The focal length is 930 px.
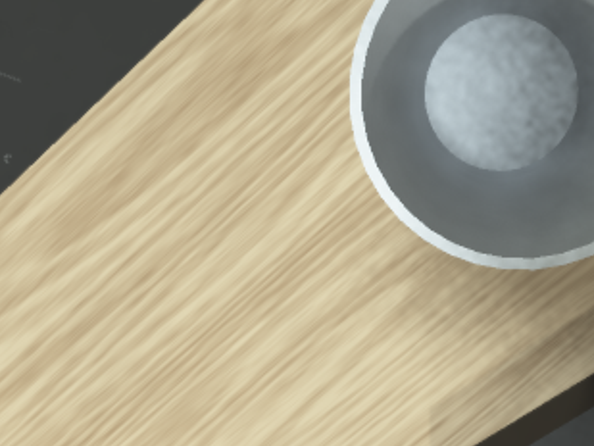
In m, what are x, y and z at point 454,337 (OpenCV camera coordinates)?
(0.060, 0.044, 0.351)

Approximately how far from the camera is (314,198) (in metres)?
0.352

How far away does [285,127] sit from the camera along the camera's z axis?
0.350 metres

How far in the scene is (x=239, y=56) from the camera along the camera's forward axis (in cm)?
34.9

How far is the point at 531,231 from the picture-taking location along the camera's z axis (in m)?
0.255

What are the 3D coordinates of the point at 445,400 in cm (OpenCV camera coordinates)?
(5.7, 6.9, 35.5)

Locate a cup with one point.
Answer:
(525, 89)

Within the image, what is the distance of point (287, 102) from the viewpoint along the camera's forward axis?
1.143ft

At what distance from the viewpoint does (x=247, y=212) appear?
1.170 ft

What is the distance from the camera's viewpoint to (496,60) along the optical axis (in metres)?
0.330

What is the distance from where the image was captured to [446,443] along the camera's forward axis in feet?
1.172
